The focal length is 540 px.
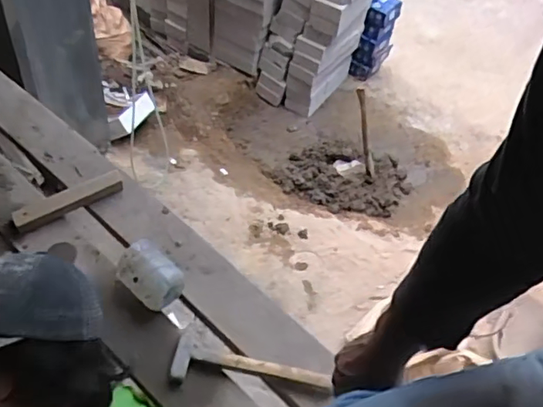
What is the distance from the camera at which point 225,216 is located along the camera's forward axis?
2674mm

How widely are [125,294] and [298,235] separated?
5.999 feet

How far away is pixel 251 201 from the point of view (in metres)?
2.86

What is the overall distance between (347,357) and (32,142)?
0.87m

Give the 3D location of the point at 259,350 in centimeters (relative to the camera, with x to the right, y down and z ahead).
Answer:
(-2.2, 25.7, 96.4)

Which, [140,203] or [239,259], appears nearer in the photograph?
[140,203]

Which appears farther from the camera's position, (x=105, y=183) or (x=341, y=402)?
(x=105, y=183)

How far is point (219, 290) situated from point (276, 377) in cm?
19.4

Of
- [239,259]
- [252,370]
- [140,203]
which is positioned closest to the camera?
[252,370]

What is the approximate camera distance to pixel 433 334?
57.2cm

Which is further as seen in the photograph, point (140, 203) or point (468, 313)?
point (140, 203)

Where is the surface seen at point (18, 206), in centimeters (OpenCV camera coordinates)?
(-51.5, 0.6, 107.1)

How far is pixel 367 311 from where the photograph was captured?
2.47 metres

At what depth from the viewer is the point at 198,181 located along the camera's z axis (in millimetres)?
2814

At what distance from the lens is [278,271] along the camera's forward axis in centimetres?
259.6

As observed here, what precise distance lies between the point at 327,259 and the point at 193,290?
1767 mm

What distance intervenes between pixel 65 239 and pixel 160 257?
0.731 ft

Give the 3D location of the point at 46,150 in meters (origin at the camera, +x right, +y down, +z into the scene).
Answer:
(-0.504, -0.118, 1.175)

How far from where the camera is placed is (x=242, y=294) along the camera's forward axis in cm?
102.1

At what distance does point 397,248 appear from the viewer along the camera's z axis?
285.2 cm

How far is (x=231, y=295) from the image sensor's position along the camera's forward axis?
40.04 inches

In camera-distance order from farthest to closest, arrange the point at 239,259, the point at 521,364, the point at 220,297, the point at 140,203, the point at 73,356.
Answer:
the point at 239,259, the point at 140,203, the point at 220,297, the point at 73,356, the point at 521,364

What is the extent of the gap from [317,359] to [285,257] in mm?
1735
